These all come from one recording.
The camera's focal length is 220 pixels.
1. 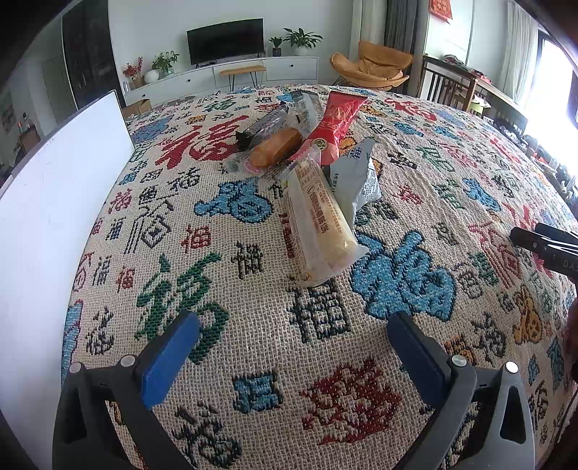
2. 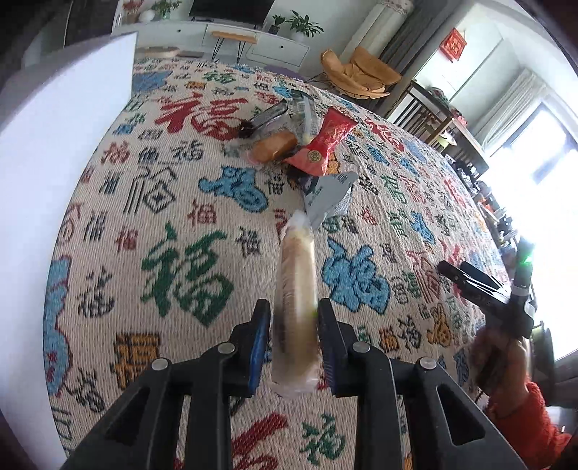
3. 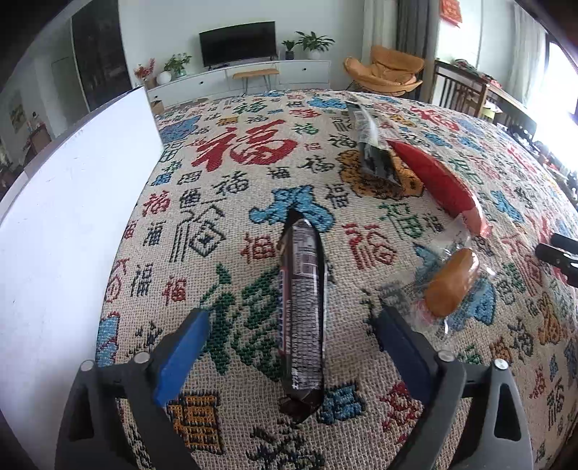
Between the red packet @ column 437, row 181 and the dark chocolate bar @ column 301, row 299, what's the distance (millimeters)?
The straight-line distance between the red packet @ column 437, row 181 and the dark chocolate bar @ column 301, row 299 is 157 mm.
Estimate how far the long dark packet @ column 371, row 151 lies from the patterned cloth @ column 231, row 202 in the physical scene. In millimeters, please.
In the real scene, the patterned cloth @ column 231, row 202 and the long dark packet @ column 371, row 151 are separated by 136 mm, point to point.
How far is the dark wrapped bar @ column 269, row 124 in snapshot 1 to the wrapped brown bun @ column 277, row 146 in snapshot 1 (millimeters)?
The distance from the dark wrapped bar @ column 269, row 124 in snapshot 1 to the wrapped brown bun @ column 277, row 146 in snapshot 1 is 57 mm.
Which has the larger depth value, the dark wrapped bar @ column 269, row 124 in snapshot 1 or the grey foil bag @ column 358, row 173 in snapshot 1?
As for the dark wrapped bar @ column 269, row 124 in snapshot 1 and the grey foil bag @ column 358, row 173 in snapshot 1, the farther away is the dark wrapped bar.
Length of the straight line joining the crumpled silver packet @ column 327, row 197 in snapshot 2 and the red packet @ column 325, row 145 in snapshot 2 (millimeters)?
Measured in 3D, the distance from the crumpled silver packet @ column 327, row 197 in snapshot 2 to the red packet @ column 325, row 145 in snapshot 2 is 66 mm.
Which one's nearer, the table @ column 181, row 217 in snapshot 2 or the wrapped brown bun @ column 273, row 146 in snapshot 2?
The table @ column 181, row 217 in snapshot 2 and the wrapped brown bun @ column 273, row 146 in snapshot 2 differ in depth, and the closer of them is the table.
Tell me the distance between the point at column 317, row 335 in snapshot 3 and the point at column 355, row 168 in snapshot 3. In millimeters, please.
A string stretched from the point at column 317, row 335 in snapshot 3 to the point at column 355, row 168 in snapshot 3 would measure 163 mm.
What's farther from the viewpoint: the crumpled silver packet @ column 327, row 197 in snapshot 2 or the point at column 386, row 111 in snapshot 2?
Of the crumpled silver packet @ column 327, row 197 in snapshot 2 and the point at column 386, row 111 in snapshot 2, the one farther from the camera is the point at column 386, row 111 in snapshot 2.
